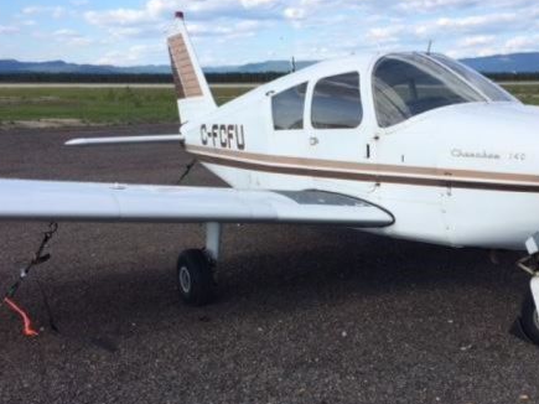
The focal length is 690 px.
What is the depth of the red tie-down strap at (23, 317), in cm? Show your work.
Edges: (9, 297), (33, 336)
Physical size ≈ 37.3 cm
Size in pixels = √((33 - 9)² + (336 - 297)²) = 46 px
Distance from the camera = focal length · physical size / size in pixels = 690 · 37.3 / 46 = 559.5 cm
